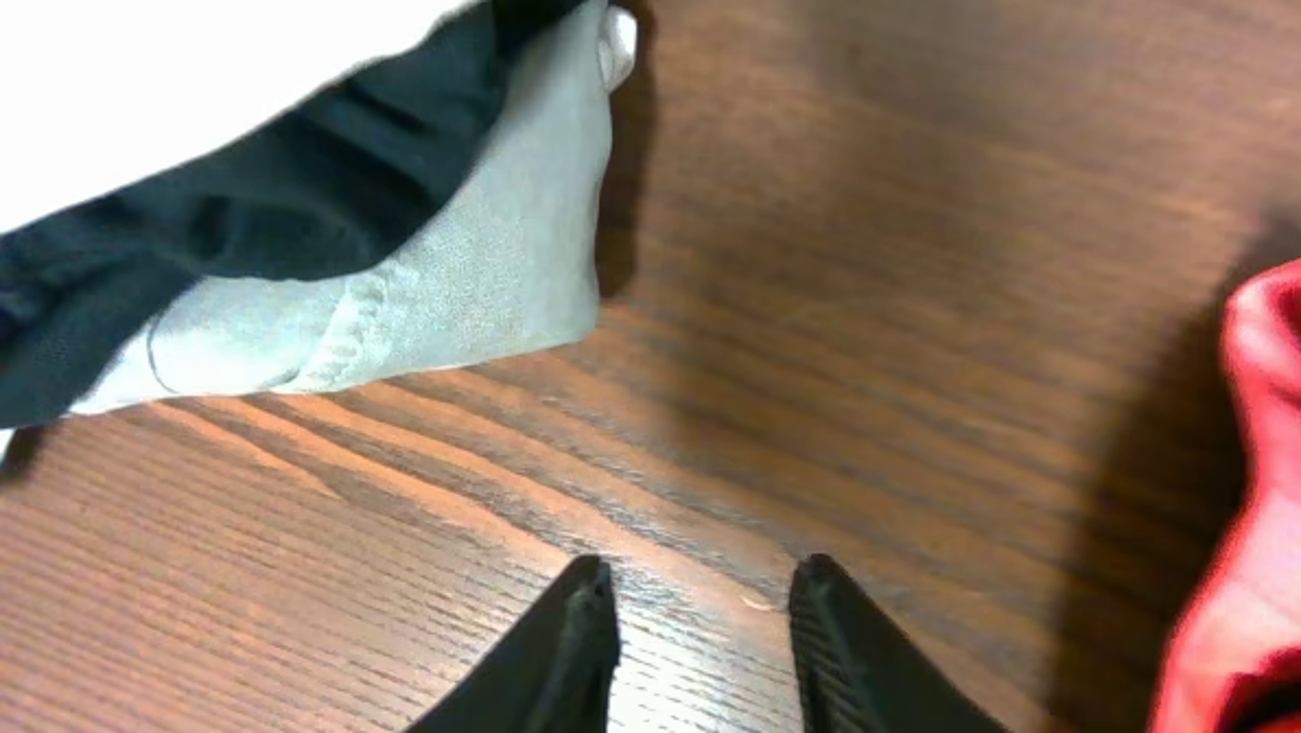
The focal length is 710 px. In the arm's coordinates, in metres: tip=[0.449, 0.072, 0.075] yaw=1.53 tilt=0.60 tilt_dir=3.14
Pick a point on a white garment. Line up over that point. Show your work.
White garment: at (171, 40)
Going straight down, the gripper lands at: (709, 522)
Error right in the image ~ -0.070 m
Error up in the image ~ 0.072 m
Image right, in the arm's axes = (cos(yaw), sin(yaw)) = (cos(1.53), sin(1.53)) = (0.041, 0.999)
Image up, in the arm's axes = (-sin(yaw), cos(yaw)) = (-0.999, 0.041)
Move = error right * image right + error up * image up = -0.070 * (0.041, 0.999) + 0.072 * (-0.999, 0.041) = (-0.075, -0.067) m
Target = tip + move = (0.449, 0.072) + (-0.075, -0.067) = (0.374, 0.005) m
Length of the move = sqrt((-0.075)**2 + (-0.067)**2) = 0.101 m
Already lined up (within 0.02 m)? 0.101 >= 0.02, so no
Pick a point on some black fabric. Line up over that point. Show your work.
Black fabric: at (302, 200)
Going straight down, the gripper lands at: (709, 522)
Error right in the image ~ -0.062 m
Error up in the image ~ 0.057 m
Image right, in the arm's axes = (cos(yaw), sin(yaw)) = (cos(1.53), sin(1.53)) = (0.041, 0.999)
Image up, in the arm's axes = (-sin(yaw), cos(yaw)) = (-0.999, 0.041)
Move = error right * image right + error up * image up = -0.062 * (0.041, 0.999) + 0.057 * (-0.999, 0.041) = (-0.059, -0.060) m
Target = tip + move = (0.449, 0.072) + (-0.059, -0.060) = (0.390, 0.012) m
Length of the move = sqrt((-0.059)**2 + (-0.060)**2) = 0.084 m
Already lined up (within 0.02 m)? 0.084 >= 0.02, so no
